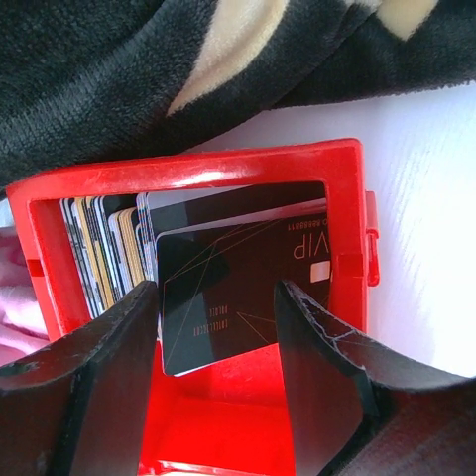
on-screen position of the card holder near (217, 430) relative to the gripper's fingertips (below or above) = below
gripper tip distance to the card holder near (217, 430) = 13.0 cm
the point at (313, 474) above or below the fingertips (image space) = below
